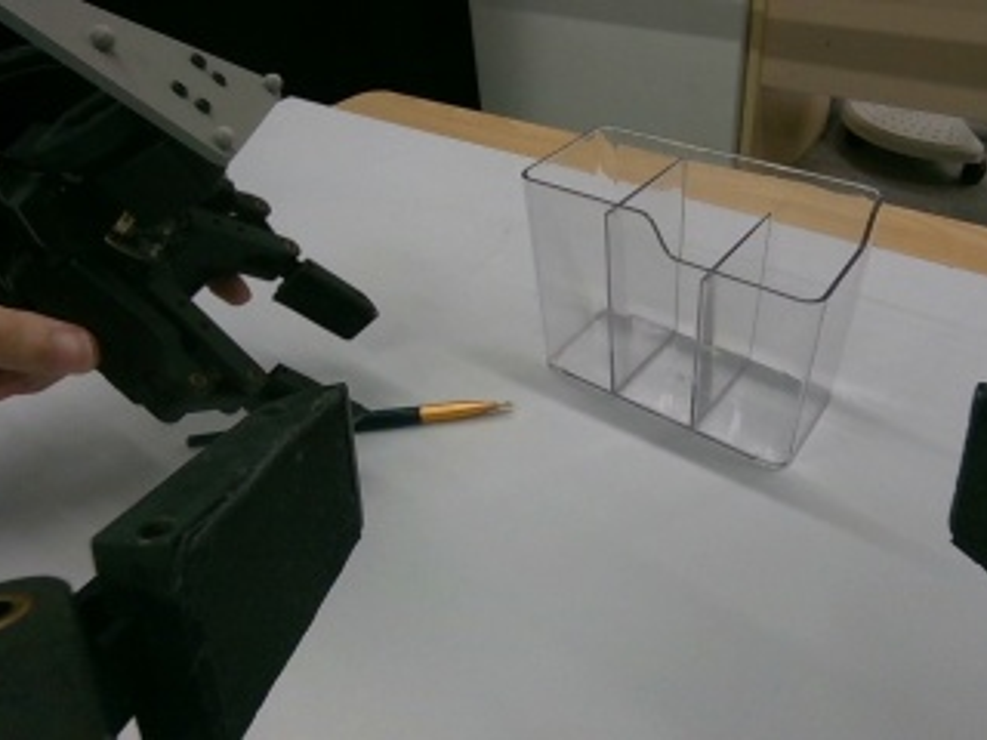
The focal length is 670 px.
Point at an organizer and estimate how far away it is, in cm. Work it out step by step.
Pixel: (701, 245)
Edge pixels: (647, 409), (711, 152)
Size in the image = √((711 - 647)² + (409 - 152)²) = 265 px
Real size ≈ 11.2 cm
Depth = focal length × real size / size in the image = 670 × 11.2 / 265 = 28.3 cm
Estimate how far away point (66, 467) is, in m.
0.295
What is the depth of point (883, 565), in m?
0.239
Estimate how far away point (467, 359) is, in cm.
33.8
